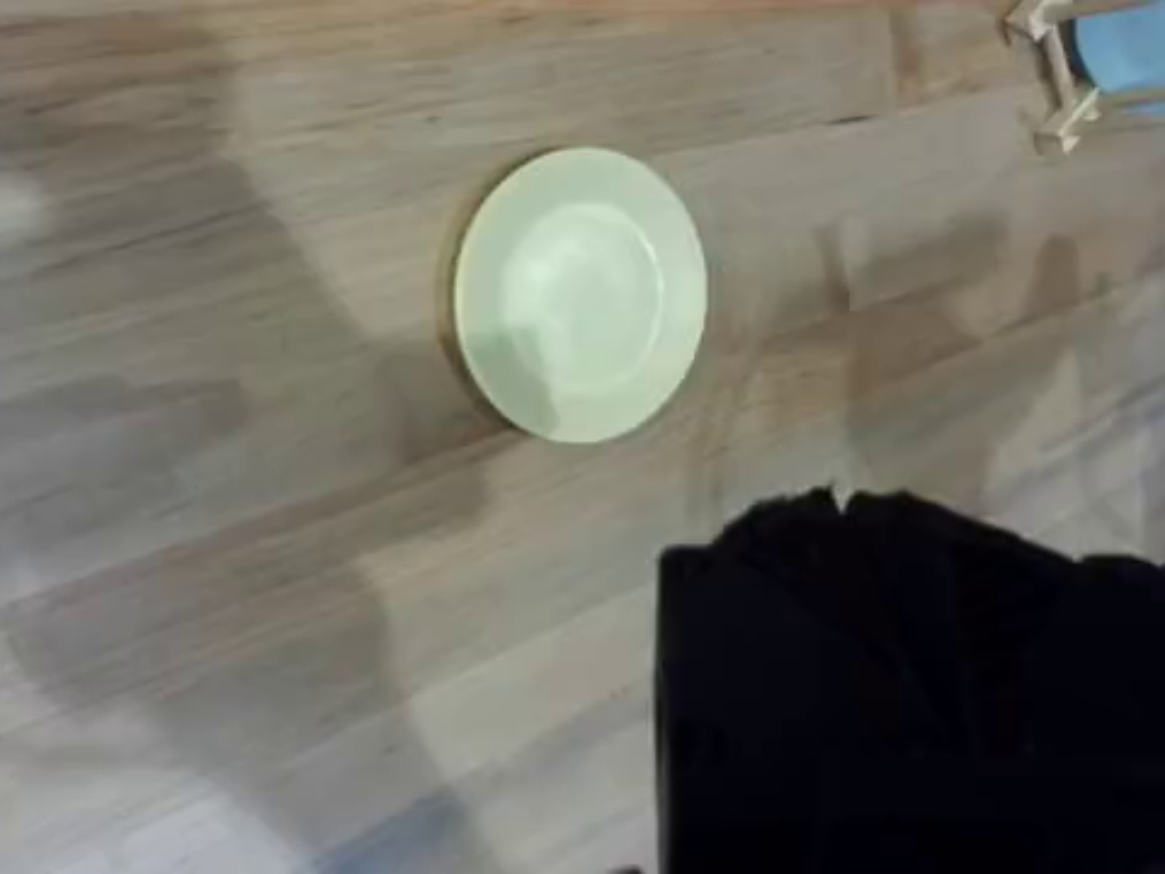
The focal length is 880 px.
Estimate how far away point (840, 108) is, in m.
0.415
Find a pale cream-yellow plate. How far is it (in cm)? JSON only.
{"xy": [581, 294], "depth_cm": 35.1}
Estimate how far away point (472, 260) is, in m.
0.322
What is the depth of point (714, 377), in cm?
40.4
